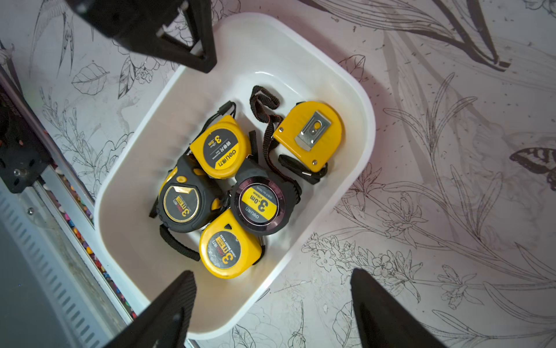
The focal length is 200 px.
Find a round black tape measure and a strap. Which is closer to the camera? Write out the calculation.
Round black tape measure: at (263, 196), depth ≈ 18.6 cm
Strap: at (180, 248), depth ≈ 22.6 cm
Compare the depths: 18.6 < 22.6
Closer to the camera: round black tape measure
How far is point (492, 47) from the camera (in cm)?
18.9
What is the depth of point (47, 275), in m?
0.267
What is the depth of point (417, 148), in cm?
19.8
